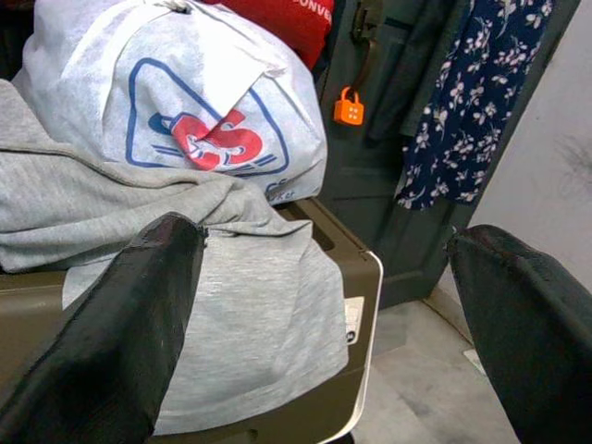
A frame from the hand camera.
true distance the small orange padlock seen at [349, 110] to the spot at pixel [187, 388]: 66.4 centimetres.
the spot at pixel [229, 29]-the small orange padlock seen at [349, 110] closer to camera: The spot at pixel [229, 29].
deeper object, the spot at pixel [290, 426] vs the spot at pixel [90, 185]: The spot at pixel [290, 426].
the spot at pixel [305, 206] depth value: 44.3 centimetres.
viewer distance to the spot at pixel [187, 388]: 26.4 centimetres.
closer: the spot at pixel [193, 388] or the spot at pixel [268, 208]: The spot at pixel [193, 388].
